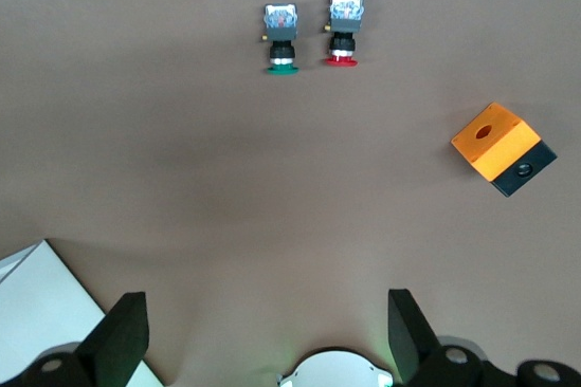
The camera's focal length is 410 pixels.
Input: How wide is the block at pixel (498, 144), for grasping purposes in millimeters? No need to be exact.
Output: 95 mm
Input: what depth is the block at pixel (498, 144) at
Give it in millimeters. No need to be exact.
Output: 449 mm
